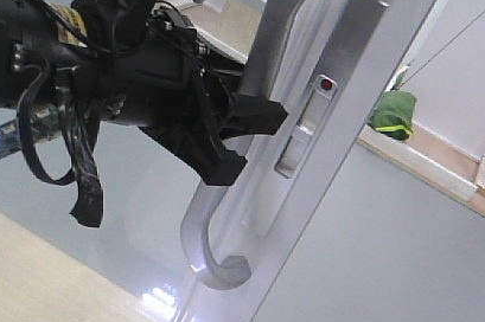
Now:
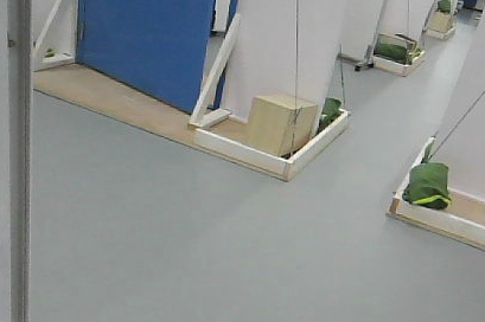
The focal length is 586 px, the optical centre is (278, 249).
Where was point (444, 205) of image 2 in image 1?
[405, 136]
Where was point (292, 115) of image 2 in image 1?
hidden
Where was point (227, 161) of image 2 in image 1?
hidden
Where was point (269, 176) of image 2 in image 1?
hidden
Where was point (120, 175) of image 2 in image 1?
hidden
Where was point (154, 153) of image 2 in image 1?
hidden
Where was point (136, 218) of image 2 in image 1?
hidden
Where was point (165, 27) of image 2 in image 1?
out of view
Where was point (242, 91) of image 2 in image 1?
out of view
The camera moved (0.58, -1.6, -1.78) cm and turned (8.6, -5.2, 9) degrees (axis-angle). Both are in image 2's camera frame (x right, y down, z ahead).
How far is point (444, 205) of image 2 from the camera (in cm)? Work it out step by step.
Same point in image 1: (405, 136)
Lens distortion: small
Corrected for the turn = (405, 136) rotated by (-8.6, 5.2, -9) degrees = (446, 201)
Shift in y = 201 - 205 = -4 px, too small to triangulate
Estimated depth ≈ 275.5 cm
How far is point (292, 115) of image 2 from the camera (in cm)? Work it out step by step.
Same point in image 1: hidden, so can't triangulate
Estimated depth ≈ 289.5 cm
